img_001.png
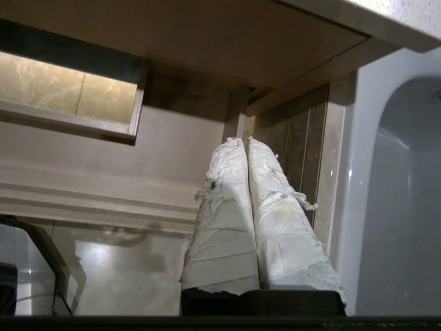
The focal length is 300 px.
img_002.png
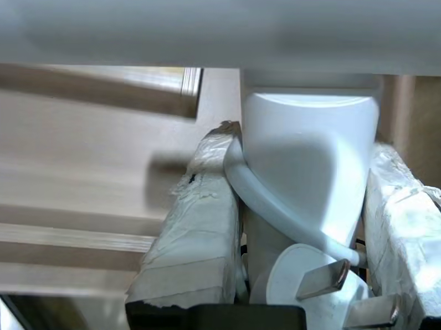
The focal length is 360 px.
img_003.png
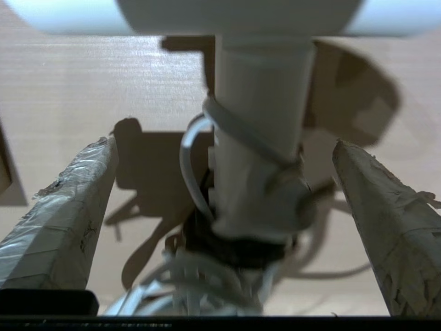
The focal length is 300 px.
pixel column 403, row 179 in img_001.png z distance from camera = 41.7in
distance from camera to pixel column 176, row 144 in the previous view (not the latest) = 20.2in
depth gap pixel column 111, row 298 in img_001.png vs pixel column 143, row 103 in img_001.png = 7.3in
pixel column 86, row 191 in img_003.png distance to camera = 3.6in
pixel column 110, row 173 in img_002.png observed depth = 19.8in
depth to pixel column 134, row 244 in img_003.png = 7.6in
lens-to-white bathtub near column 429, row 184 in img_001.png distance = 39.4in
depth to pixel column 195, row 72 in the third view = 6.0in
